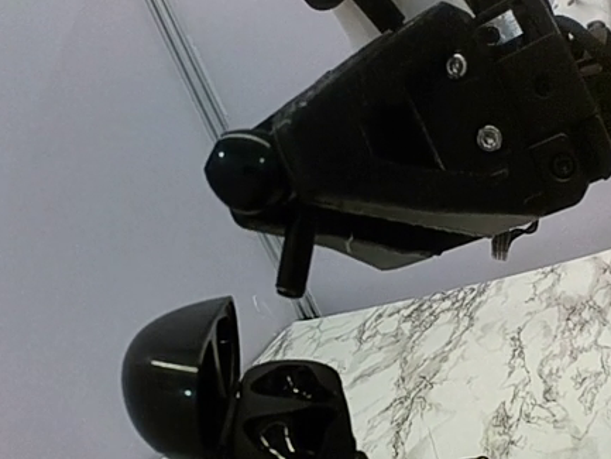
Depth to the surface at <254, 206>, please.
9.2 centimeters
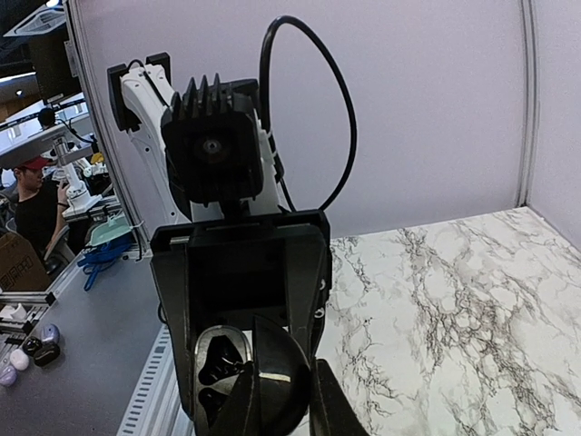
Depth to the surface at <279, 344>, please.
9.5 centimeters
